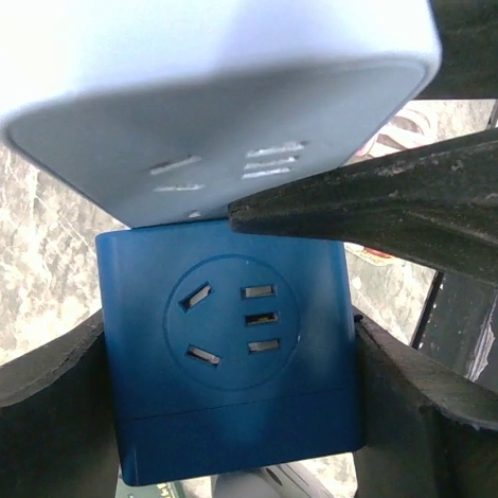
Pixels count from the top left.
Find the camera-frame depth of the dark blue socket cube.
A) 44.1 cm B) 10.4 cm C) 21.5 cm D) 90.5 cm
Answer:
B
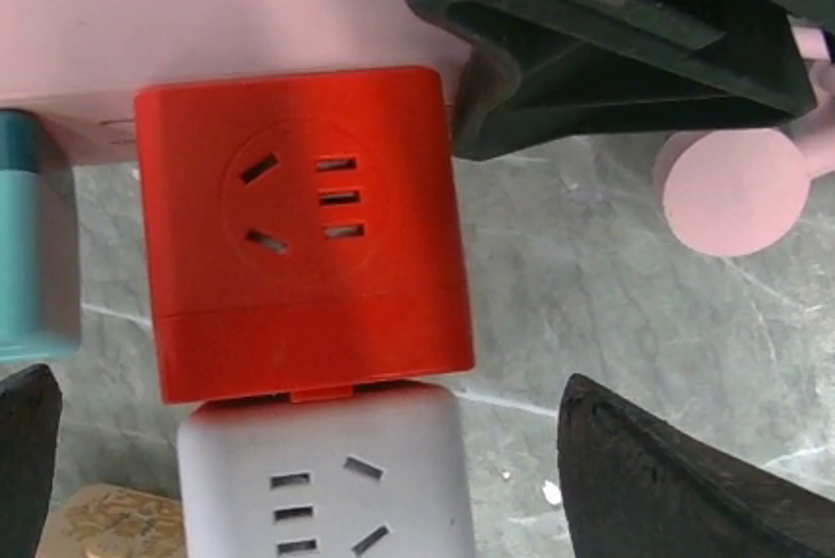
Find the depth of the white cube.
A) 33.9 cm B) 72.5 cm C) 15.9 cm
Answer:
C
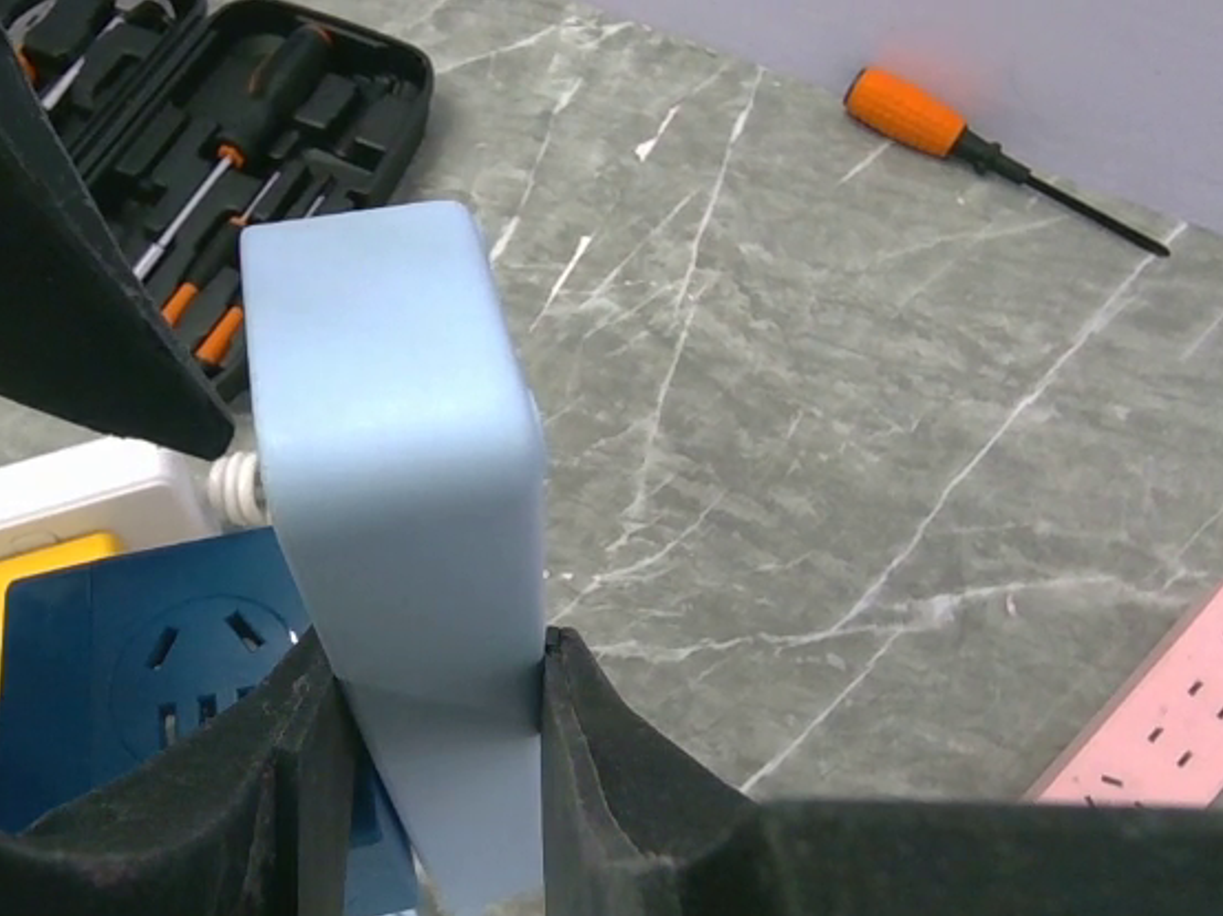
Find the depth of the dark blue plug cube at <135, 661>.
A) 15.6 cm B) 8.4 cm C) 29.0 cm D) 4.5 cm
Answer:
A
